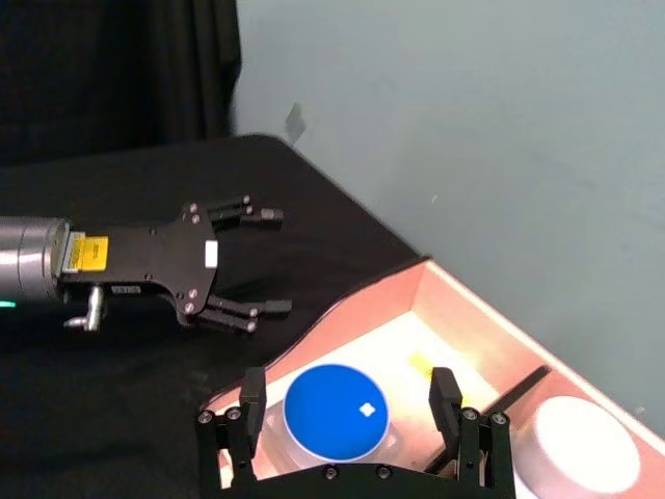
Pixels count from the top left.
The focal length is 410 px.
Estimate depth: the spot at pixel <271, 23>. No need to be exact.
0.71 m.
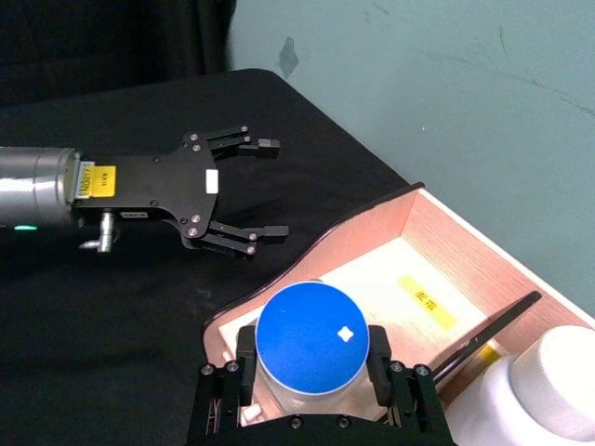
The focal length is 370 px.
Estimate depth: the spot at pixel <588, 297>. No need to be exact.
0.36 m.
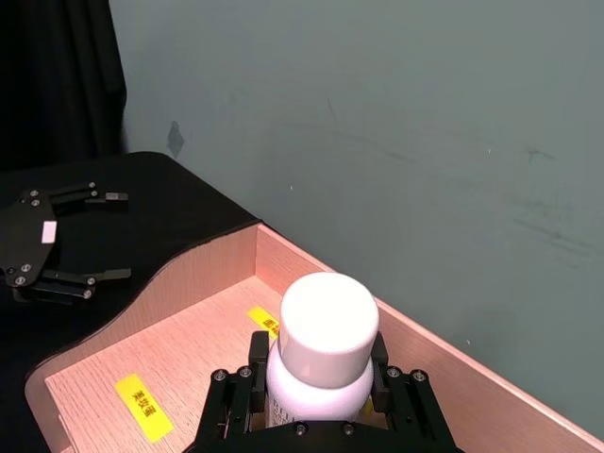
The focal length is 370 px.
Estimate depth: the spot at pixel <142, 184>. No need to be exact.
0.66 m.
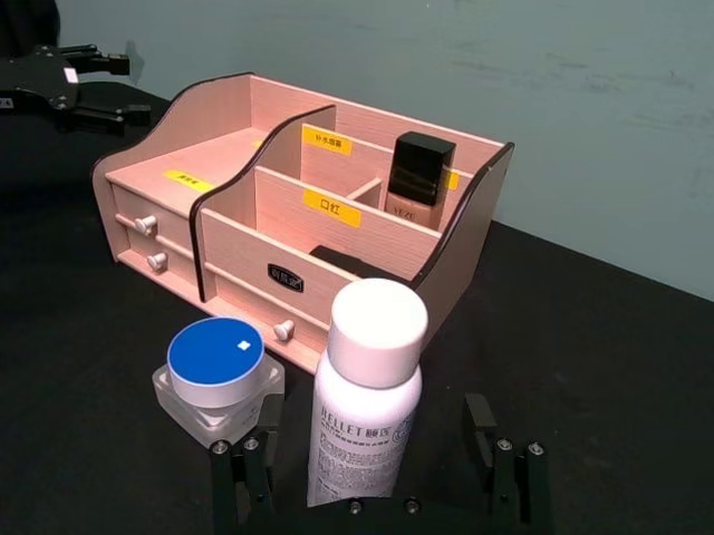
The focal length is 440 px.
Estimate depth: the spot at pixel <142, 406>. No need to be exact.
0.28 m.
